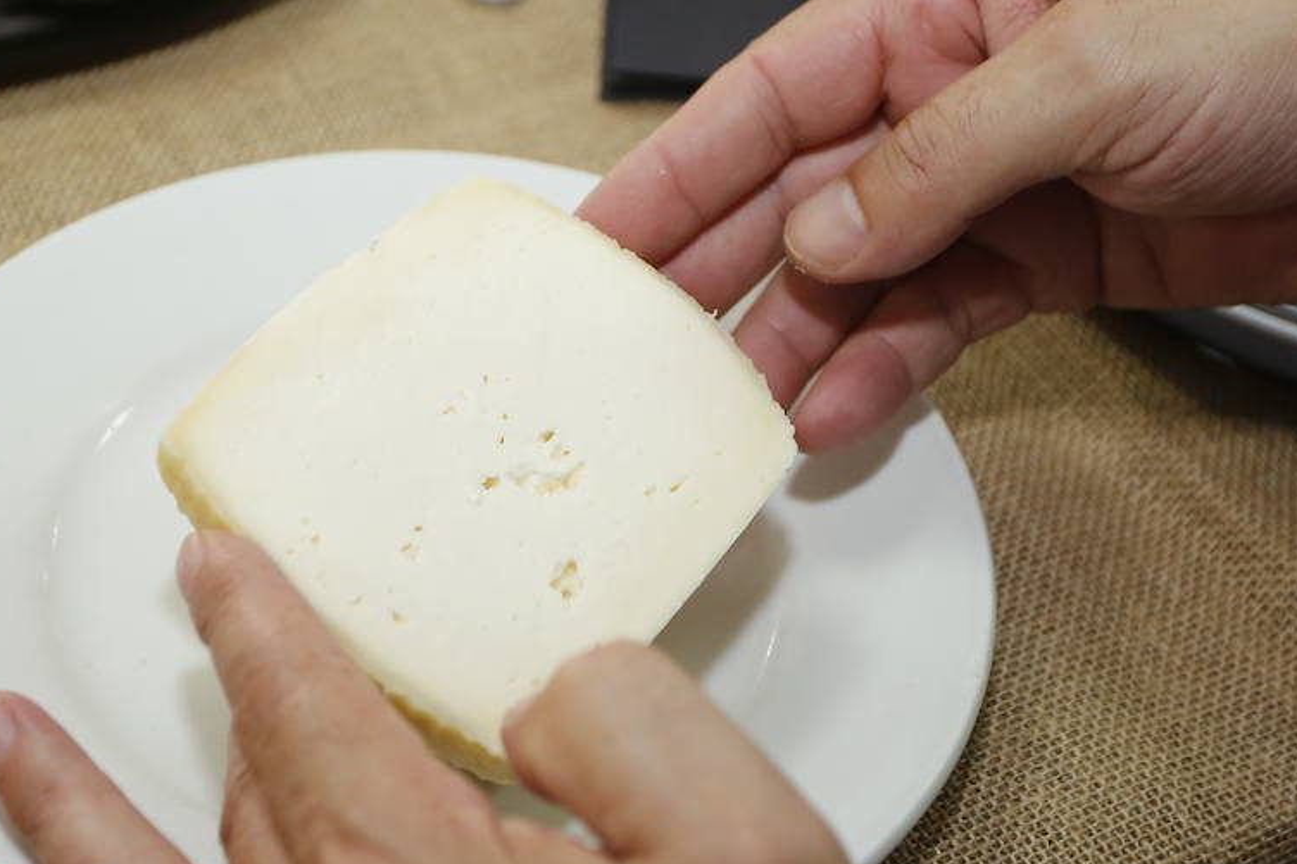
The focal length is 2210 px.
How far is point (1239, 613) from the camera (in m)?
0.412
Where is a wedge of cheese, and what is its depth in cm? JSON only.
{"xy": [482, 456], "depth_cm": 36.7}
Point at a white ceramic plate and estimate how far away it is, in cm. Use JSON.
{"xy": [93, 532], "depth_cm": 38.7}
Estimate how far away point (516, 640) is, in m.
0.353
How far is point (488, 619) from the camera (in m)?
0.354
